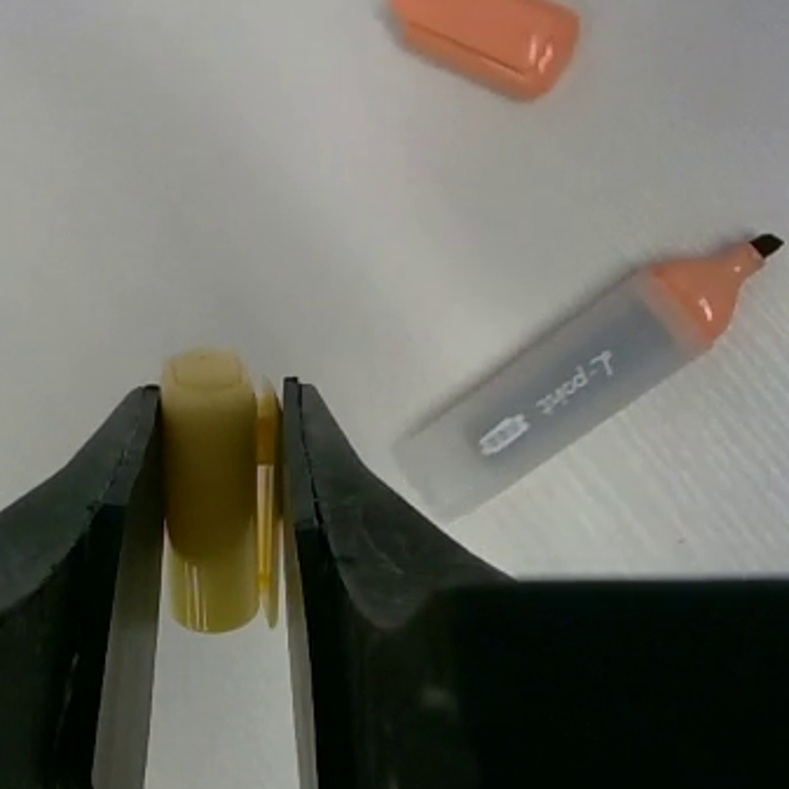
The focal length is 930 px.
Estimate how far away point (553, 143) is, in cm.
23.0
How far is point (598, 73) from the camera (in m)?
0.227
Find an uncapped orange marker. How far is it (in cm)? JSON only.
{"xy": [584, 387], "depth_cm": 21.6}
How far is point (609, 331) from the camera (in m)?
0.215
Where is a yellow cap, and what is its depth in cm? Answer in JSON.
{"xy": [211, 504], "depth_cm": 9.9}
